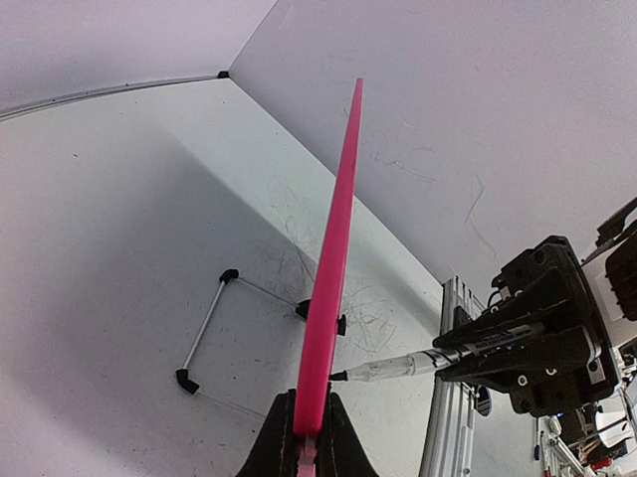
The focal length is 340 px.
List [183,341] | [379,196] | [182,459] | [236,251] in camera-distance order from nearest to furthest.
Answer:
[182,459]
[183,341]
[236,251]
[379,196]

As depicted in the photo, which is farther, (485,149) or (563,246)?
(485,149)

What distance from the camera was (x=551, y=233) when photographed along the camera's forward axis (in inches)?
25.02

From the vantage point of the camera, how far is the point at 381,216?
764 mm

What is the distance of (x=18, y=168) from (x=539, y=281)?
18.51 inches

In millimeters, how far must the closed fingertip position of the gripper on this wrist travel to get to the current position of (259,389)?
257

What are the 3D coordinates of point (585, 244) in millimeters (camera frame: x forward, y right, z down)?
(607, 640, 29)

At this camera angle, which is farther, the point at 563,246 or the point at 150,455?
the point at 150,455

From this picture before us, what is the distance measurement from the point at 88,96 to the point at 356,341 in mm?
543

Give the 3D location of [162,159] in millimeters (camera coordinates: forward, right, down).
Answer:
(433, -204, -101)

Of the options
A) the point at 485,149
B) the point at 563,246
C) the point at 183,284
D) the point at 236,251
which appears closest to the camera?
the point at 563,246

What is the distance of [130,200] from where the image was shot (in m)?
0.359

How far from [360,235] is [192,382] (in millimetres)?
447

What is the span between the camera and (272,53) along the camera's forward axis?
703 mm

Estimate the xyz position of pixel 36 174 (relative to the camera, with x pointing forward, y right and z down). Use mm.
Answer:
(288, -304, -64)

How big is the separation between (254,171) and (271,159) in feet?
0.225

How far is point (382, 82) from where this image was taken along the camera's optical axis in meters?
0.652

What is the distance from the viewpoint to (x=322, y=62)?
2.216 ft

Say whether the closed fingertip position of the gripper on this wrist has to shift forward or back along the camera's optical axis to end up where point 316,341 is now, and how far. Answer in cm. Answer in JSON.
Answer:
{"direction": "back", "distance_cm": 2.2}

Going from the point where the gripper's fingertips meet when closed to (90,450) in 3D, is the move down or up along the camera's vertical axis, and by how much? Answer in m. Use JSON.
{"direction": "down", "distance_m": 0.117}

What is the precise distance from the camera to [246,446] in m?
0.271

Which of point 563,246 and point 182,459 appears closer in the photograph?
point 563,246

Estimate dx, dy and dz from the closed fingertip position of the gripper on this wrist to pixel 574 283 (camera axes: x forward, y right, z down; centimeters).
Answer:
(5.1, 14.4, -2.4)

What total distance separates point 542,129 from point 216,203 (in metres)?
0.641

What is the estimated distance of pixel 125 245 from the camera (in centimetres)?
32.2

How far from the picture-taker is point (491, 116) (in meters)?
0.598

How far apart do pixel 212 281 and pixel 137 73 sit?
41.3 centimetres
